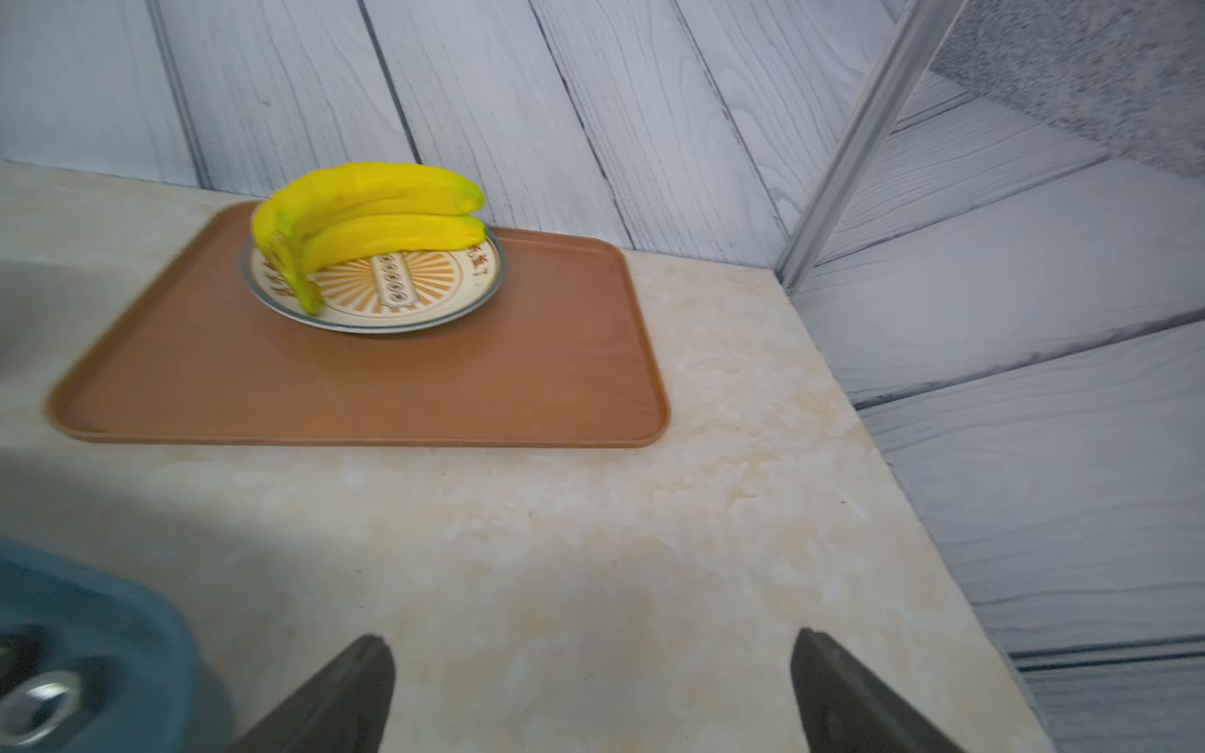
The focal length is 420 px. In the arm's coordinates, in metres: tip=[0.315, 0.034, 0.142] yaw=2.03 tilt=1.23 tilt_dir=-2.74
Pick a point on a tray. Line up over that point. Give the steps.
Tray: at (203, 369)
Going straight down, the gripper lands at: (547, 738)
Gap right in the picture ≈ -0.244 m
Gap up in the picture ≈ 0.174 m
Picture right, in the arm's axes = (cos(yaw), sin(yaw)) = (cos(2.03), sin(2.03)) = (-0.443, 0.896)
Picture up, in the arm's axes = (-sin(yaw), cos(yaw)) = (-0.896, -0.443)
Move = gap right × picture right + gap up × picture up = -0.244 × (-0.443, 0.896) + 0.174 × (-0.896, -0.443) = (-0.048, -0.296) m
New position = tip + move = (0.315, 0.034) + (-0.048, -0.296) = (0.267, -0.262) m
Length of the move = √((-0.048)² + (-0.296)²) = 0.300 m
Lined up before moving (within 0.02 m)? 0.300 ≥ 0.02, so no
